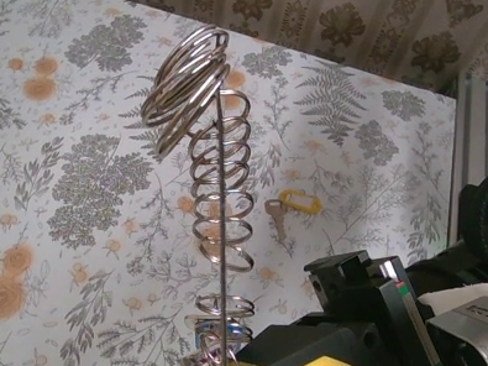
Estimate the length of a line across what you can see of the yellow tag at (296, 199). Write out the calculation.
Physical size ≈ 5.0 cm
Edge pixels: (281, 194), (322, 208)
Size in the image = √((322 − 281)² + (208 − 194)²) = 43 px
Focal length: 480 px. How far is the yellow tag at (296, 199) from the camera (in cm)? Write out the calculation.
Distance = focal length × physical size / size in the image = 480 × 5.0 / 43 = 55.8 cm
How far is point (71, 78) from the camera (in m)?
0.627
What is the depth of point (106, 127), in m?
0.591
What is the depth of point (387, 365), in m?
0.189
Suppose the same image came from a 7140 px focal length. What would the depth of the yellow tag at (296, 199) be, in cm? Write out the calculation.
Distance = focal length × physical size / size in the image = 7140 × 5.0 / 43 = 830.2 cm
